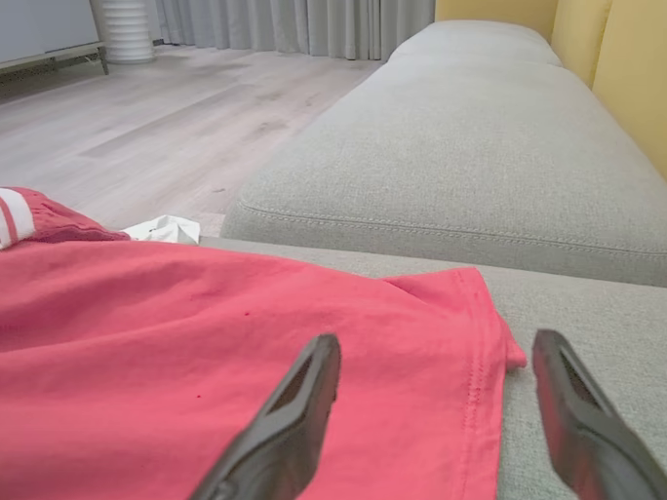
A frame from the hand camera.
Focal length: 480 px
* **closer one (the spot at pixel (354, 492), the spot at pixel (305, 10)):** spot at pixel (354, 492)
* **the spot at pixel (598, 429) to the spot at pixel (248, 40) straight line (cm):** 405
* **proximity winner the spot at pixel (474, 483) vs the spot at pixel (598, 429):** spot at pixel (598, 429)
